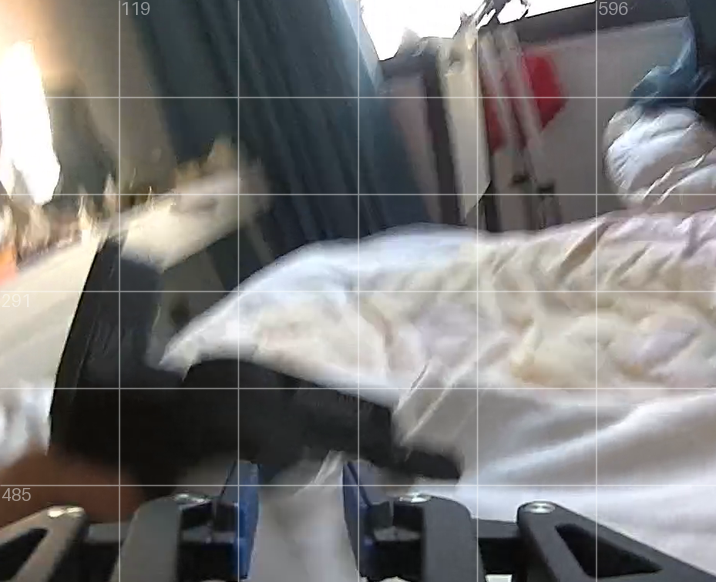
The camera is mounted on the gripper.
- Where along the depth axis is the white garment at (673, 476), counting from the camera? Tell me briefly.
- The white garment at (673, 476) sits about 0.27 metres away.
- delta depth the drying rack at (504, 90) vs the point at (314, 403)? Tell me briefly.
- Around 1.14 metres deeper.
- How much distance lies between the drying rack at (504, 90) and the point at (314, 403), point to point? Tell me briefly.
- roughly 1.33 metres
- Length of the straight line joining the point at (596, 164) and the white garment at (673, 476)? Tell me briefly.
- approx 1.41 metres
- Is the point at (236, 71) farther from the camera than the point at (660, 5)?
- yes
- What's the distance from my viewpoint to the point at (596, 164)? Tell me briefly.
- The depth is 1.50 metres.
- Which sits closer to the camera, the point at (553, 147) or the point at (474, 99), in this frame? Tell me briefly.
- It's the point at (474, 99).
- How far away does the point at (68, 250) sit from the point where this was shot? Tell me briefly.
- That's 1.35 metres.
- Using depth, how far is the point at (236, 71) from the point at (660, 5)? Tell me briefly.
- Roughly 1.41 metres.
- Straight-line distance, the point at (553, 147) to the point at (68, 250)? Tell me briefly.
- My estimate is 1.36 metres.
